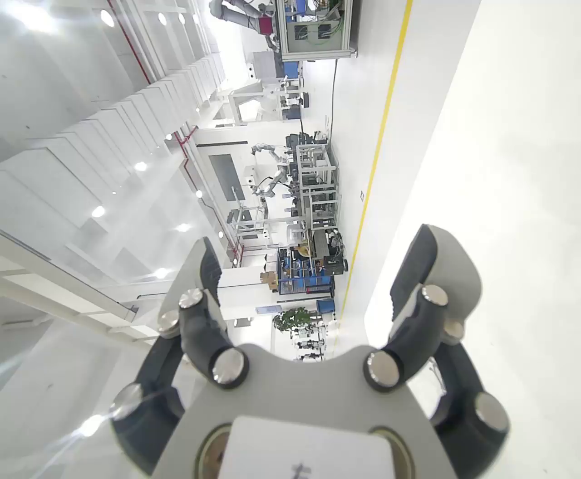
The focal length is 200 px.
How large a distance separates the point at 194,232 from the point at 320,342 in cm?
554.8

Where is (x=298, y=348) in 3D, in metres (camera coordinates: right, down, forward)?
(-0.323, 4.237, 6.873)

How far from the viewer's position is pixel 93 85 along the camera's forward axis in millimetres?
3852

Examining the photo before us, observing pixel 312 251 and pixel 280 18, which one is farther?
pixel 312 251

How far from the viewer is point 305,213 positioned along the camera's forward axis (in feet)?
15.200

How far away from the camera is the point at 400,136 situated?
67.06 inches

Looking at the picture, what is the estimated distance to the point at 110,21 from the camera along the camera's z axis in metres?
4.037

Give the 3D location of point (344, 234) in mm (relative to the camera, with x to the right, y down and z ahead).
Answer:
(742, 218, 4153)

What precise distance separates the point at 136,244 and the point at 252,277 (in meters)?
2.996

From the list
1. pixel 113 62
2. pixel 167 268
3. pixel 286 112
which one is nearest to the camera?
pixel 113 62

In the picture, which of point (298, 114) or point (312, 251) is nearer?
point (312, 251)

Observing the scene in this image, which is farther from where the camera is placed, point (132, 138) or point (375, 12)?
point (132, 138)

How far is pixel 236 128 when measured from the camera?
20.984ft

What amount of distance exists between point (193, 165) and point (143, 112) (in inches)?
94.72

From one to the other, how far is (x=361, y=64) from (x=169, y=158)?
5399 millimetres

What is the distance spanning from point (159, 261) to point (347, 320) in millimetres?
5245

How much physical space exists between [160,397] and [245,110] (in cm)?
772.0

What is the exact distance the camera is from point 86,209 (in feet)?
11.303

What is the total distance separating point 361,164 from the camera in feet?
8.944

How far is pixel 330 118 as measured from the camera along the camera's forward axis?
4.337 metres

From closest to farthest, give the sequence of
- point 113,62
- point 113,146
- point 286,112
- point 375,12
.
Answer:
point 375,12, point 113,146, point 113,62, point 286,112

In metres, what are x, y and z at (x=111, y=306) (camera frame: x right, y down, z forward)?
(-4.482, 1.879, 4.614)

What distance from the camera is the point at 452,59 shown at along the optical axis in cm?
112.4
